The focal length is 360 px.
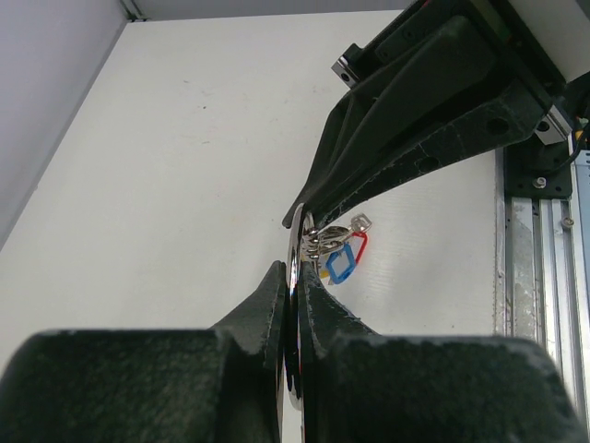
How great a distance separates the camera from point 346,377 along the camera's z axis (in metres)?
0.032

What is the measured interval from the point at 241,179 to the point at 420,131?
390 mm

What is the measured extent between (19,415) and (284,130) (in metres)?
0.539

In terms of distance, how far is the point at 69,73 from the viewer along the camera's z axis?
67.1 cm

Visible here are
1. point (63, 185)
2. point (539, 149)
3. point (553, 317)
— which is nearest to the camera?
point (553, 317)

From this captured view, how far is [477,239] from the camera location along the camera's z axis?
42.0 centimetres

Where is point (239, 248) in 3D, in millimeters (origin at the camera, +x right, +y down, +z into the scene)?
(-74, 31, 478)

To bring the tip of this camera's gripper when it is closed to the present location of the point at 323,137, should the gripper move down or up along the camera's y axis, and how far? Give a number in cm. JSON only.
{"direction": "up", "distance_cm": 7.0}

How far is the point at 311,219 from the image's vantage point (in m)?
0.189

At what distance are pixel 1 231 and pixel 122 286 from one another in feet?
0.859

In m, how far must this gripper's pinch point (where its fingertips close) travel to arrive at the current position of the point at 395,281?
0.298

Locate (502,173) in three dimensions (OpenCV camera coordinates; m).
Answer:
(0.260, -0.065, 0.449)

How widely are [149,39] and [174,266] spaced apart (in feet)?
1.632

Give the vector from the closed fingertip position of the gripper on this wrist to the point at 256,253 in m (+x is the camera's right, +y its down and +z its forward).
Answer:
(-0.050, 0.018, 0.321)

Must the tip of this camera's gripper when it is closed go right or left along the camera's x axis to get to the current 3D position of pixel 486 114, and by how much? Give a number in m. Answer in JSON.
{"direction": "right", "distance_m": 0.073}

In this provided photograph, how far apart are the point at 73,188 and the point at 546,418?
679 mm

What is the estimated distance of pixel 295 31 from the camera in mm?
633

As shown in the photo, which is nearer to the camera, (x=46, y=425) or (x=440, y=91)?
(x=46, y=425)

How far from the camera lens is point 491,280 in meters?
0.398

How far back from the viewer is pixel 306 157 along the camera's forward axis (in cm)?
51.7

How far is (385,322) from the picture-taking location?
403mm

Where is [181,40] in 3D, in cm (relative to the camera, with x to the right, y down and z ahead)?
(-22.0, -35.5, 68.9)

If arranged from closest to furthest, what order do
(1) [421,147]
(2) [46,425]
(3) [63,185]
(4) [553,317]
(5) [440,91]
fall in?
(2) [46,425]
(5) [440,91]
(1) [421,147]
(4) [553,317]
(3) [63,185]

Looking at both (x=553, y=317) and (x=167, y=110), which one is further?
(x=167, y=110)

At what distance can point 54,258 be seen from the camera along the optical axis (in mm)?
533

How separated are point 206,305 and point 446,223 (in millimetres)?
312
